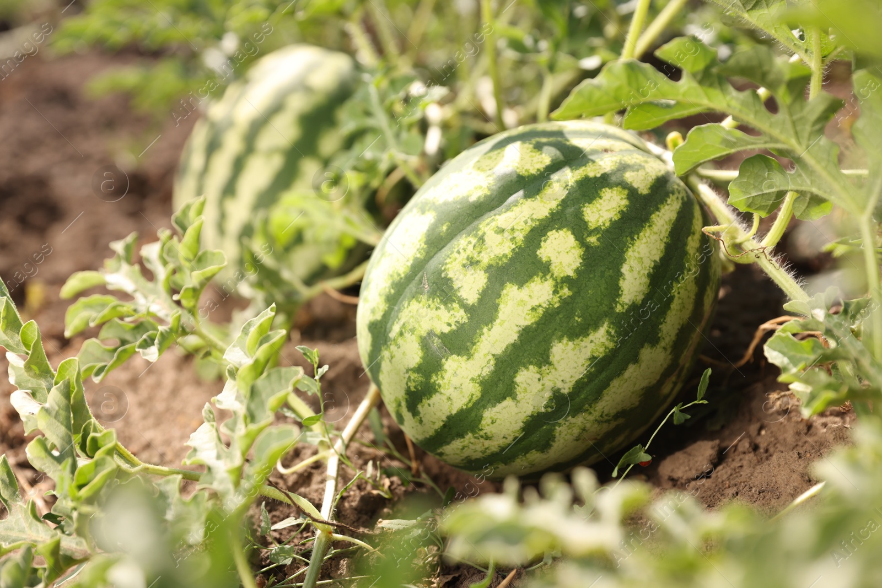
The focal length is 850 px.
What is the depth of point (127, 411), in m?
0.745
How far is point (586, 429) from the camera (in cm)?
53.2
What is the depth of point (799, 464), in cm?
50.4
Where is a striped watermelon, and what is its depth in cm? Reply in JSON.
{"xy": [537, 301], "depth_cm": 50.9}
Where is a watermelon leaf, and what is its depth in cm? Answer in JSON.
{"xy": [741, 110], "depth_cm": 47.4}
